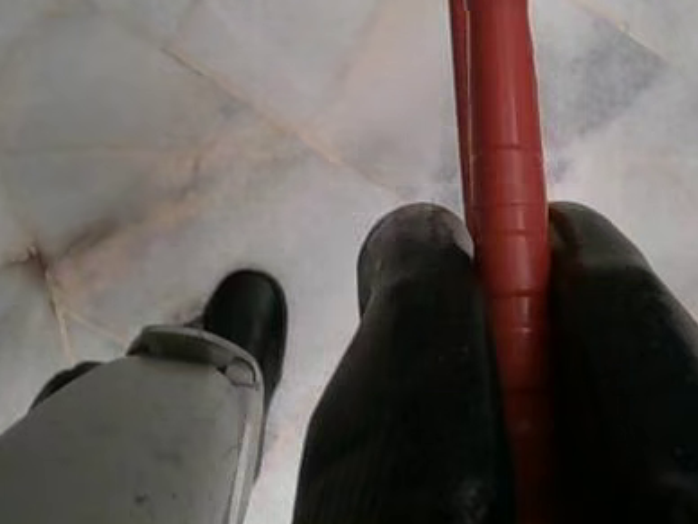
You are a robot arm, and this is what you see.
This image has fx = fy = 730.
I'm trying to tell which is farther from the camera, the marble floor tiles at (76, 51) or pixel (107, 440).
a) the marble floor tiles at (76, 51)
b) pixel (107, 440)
a
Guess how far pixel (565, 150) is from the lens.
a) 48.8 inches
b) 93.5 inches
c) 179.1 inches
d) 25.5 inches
d
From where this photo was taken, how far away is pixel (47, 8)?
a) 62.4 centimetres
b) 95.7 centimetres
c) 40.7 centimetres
a
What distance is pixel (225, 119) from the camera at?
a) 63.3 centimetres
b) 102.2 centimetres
a
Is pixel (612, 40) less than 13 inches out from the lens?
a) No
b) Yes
a
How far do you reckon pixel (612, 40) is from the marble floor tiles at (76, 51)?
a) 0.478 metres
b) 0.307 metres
a
